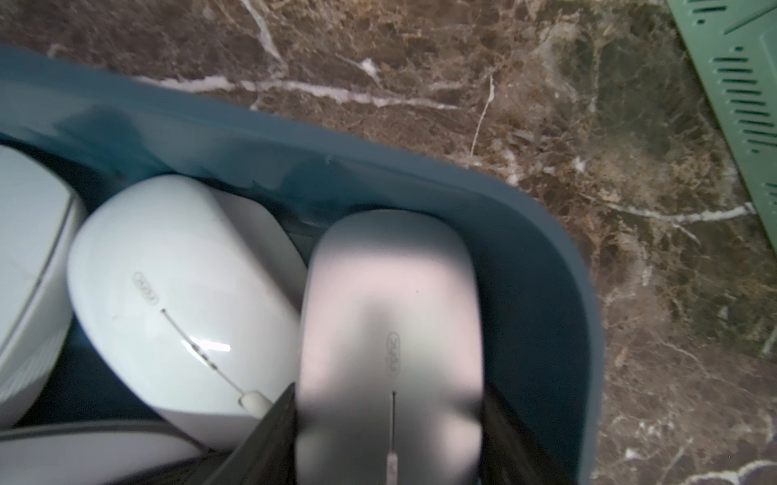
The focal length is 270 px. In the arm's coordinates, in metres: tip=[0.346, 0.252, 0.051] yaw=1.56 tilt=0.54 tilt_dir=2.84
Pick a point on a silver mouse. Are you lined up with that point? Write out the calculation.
Silver mouse: at (389, 384)
Spot straight below the gripper: (387, 398)
Error right in the image ≈ -0.002 m
Error up in the image ≈ 0.010 m
Image right, in the arm's axes = (cos(yaw), sin(yaw)) = (cos(1.56), sin(1.56)) = (0.011, 1.000)
Image up, in the arm's axes = (-sin(yaw), cos(yaw)) = (-1.000, 0.011)
Move = error right × image right + error up × image up = -0.002 × (0.011, 1.000) + 0.010 × (-1.000, 0.011) = (-0.010, -0.002) m
Target = tip + move = (0.346, 0.252) + (-0.010, -0.002) = (0.336, 0.250) m
Distance to move = √((-0.010)² + (-0.002)²) = 0.010 m
Lined up (within 0.02 m)? 0.010 < 0.02, so yes
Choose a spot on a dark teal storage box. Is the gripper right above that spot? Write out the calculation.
Dark teal storage box: at (133, 132)
Spot straight below the gripper: (387, 398)
Error right in the image ≈ -0.070 m
Error up in the image ≈ 0.075 m
Image right, in the arm's axes = (cos(yaw), sin(yaw)) = (cos(1.56), sin(1.56)) = (0.011, 1.000)
Image up, in the arm's axes = (-sin(yaw), cos(yaw)) = (-1.000, 0.011)
Move = error right × image right + error up × image up = -0.070 × (0.011, 1.000) + 0.075 × (-1.000, 0.011) = (-0.076, -0.069) m
Target = tip + move = (0.346, 0.252) + (-0.076, -0.069) = (0.270, 0.183) m
Distance to move = √((-0.076)² + (-0.069)²) = 0.103 m
Lined up (within 0.02 m)? 0.103 ≥ 0.02, so no
